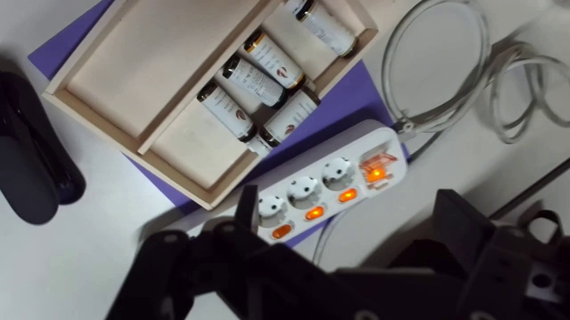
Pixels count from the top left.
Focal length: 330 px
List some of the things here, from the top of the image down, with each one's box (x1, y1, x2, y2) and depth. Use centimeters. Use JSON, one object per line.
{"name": "small bottle", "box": [285, 0, 358, 58], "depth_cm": 29.7}
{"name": "wooden box", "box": [43, 0, 380, 209], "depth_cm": 30.4}
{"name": "white cable", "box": [381, 0, 570, 144], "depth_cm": 37.6}
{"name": "purple sheet", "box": [28, 0, 392, 245], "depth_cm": 36.3}
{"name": "small bottle", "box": [244, 29, 315, 92], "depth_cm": 30.6}
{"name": "small bottle", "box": [222, 55, 288, 110], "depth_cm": 30.0}
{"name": "black stapler", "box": [0, 72, 86, 224], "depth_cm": 27.0}
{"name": "small bottle", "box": [197, 82, 257, 143], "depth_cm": 30.5}
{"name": "small bottle", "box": [259, 87, 321, 148], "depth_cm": 30.6}
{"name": "white power strip", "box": [166, 120, 407, 243], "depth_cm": 34.9}
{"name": "white cable", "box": [312, 208, 352, 266], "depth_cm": 41.6}

